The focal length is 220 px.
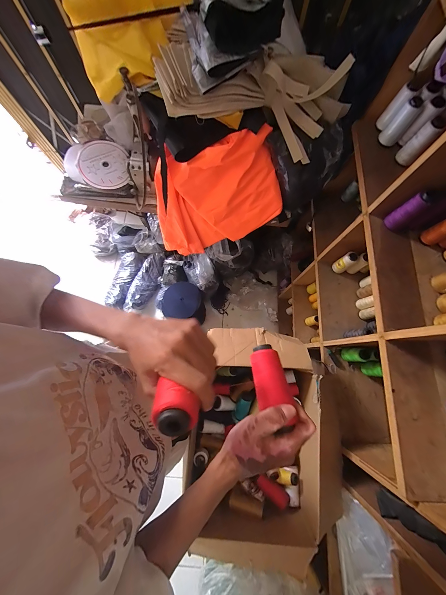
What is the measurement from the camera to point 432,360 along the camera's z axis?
1.751 ft

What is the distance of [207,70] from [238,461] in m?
0.81

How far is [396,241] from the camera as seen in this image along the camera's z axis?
0.61m

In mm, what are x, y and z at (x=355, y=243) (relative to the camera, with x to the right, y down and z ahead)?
(490, -200, 832)

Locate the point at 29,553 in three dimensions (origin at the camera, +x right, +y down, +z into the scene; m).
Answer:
(-0.138, 0.184, 0.160)

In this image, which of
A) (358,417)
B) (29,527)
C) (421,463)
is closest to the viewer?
(29,527)

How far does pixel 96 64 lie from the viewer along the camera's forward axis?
686mm

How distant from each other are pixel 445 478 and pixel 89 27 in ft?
4.40

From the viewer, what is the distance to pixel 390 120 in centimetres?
64.0

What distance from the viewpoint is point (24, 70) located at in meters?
0.91

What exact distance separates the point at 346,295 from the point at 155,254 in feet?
3.67

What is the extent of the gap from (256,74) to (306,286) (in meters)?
0.88

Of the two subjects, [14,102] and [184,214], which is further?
[14,102]

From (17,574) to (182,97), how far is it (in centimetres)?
82.0

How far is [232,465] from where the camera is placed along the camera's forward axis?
11.43 inches

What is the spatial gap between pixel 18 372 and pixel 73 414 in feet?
0.24

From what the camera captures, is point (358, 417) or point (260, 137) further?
point (358, 417)

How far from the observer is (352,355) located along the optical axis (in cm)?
75.2

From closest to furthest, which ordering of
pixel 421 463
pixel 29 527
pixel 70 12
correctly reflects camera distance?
1. pixel 29 527
2. pixel 421 463
3. pixel 70 12

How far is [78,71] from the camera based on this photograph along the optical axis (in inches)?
32.03

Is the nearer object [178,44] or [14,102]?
[178,44]

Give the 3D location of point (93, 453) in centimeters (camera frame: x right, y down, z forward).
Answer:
(-15.0, 18.1, 25.9)

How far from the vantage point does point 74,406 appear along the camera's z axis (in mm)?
257
